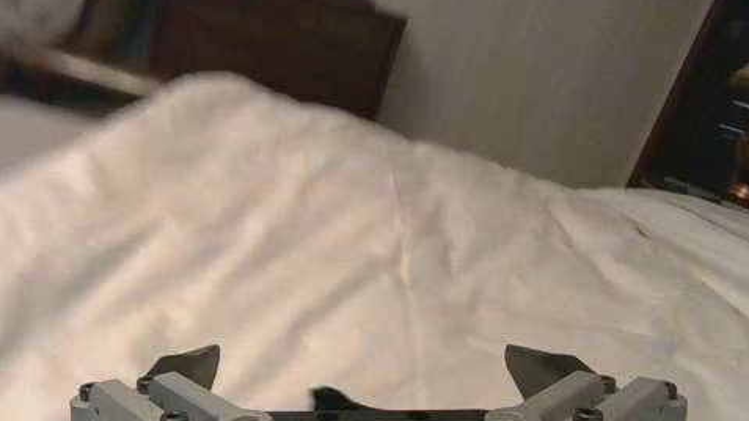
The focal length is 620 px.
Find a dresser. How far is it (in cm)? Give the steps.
Position in the image: (305, 38)
Edges: (159, 12), (393, 58)
Apparent span = sqrt((393 - 159)^2 + (58 - 12)^2) = 238 px
Physical span: about 109.6 cm
Depth = focal length * physical span / apparent span = 620 * 109.6 / 238 = 285.5 cm
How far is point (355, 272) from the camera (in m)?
0.70
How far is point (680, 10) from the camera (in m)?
3.24
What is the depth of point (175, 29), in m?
2.86
